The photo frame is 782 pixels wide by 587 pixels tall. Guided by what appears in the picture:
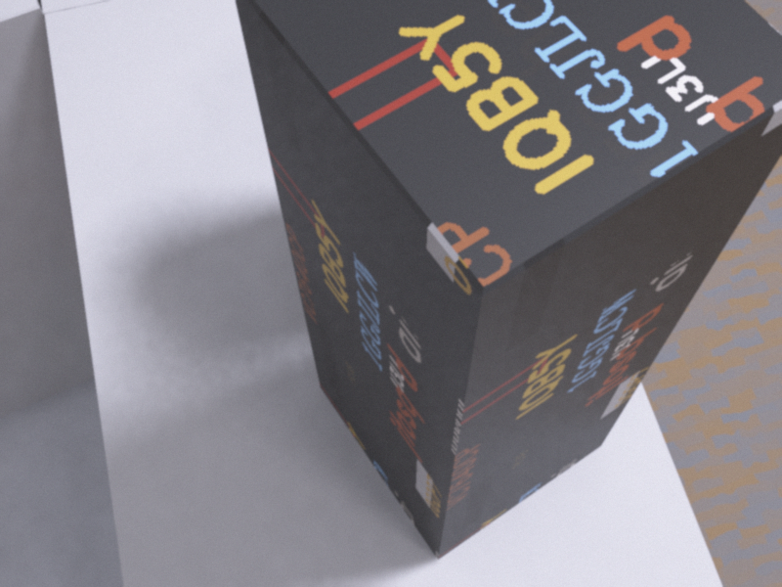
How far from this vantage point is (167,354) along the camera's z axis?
34.6 centimetres

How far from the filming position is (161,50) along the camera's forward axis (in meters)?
0.41

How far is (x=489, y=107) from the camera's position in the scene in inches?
5.91

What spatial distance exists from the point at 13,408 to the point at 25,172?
0.26 metres

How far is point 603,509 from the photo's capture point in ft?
1.05

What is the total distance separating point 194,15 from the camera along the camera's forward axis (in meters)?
0.41

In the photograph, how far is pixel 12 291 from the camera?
583 mm

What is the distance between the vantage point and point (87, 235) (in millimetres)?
368

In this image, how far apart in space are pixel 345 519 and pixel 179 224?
129mm

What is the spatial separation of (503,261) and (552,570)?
20.1 cm

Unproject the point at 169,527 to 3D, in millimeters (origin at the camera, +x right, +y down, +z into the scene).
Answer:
(-73, 77, 320)

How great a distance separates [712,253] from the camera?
20.1 cm

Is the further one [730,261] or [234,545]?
[730,261]

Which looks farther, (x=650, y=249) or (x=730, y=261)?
(x=730, y=261)

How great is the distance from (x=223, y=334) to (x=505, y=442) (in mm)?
151

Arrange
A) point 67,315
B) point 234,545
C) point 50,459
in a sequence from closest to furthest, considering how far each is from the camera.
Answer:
point 234,545 → point 67,315 → point 50,459

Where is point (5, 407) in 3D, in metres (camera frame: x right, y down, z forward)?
(-0.276, 0.082, 0.698)

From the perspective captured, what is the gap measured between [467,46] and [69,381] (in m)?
0.61

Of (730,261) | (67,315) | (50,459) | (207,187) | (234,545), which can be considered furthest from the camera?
(730,261)

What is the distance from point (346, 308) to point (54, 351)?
49.1 centimetres

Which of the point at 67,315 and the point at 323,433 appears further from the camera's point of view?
the point at 67,315

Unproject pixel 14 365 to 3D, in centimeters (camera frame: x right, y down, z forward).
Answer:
(-25.3, 4.8, 65.5)

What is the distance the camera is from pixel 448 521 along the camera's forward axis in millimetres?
268
